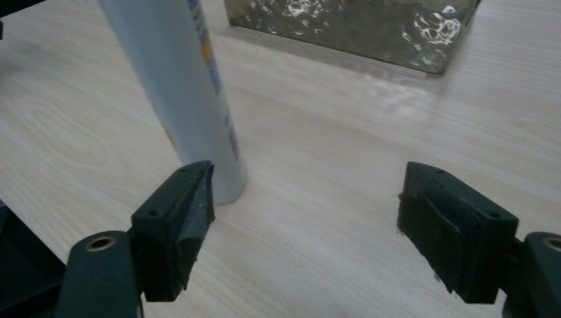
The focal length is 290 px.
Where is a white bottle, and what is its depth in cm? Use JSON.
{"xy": [160, 29], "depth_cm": 10.5}
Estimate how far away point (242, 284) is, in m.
0.157
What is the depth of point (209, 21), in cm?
37.5
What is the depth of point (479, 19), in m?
0.323
